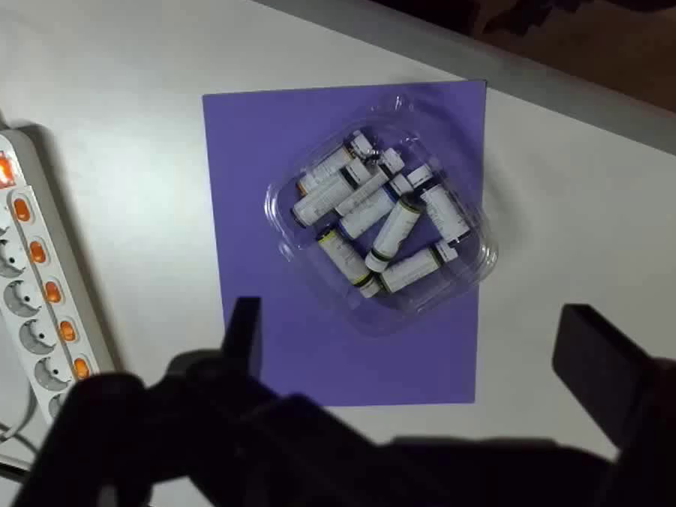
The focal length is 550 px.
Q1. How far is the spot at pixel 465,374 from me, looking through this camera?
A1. About 580 mm.

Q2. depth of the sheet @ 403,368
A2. 579 mm or so.

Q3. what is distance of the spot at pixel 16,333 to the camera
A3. About 535 mm from the camera.

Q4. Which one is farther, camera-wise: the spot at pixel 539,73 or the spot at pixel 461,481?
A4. My answer is the spot at pixel 539,73.

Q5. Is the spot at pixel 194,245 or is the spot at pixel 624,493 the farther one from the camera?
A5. The spot at pixel 194,245 lies farther out.

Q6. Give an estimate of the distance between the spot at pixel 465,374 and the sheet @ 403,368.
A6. About 65 mm, straight-line.

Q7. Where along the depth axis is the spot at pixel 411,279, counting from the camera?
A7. That's 526 mm.

